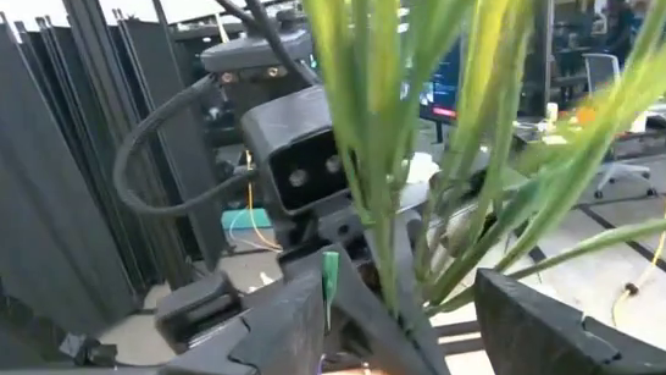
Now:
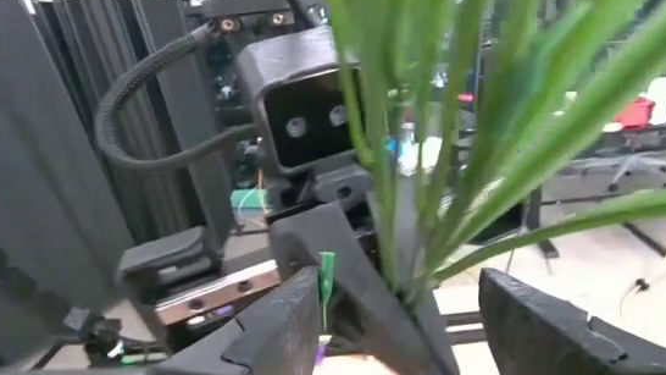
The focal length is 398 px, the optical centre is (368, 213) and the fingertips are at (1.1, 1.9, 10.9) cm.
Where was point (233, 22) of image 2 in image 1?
[232, 75]
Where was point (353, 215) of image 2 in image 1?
[351, 248]
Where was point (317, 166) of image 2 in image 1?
[318, 207]
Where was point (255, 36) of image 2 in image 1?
[252, 84]
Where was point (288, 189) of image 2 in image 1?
[293, 229]
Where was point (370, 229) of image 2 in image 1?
[367, 258]
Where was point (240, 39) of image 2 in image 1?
[239, 88]
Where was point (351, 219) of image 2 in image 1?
[351, 252]
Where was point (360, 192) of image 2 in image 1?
[357, 229]
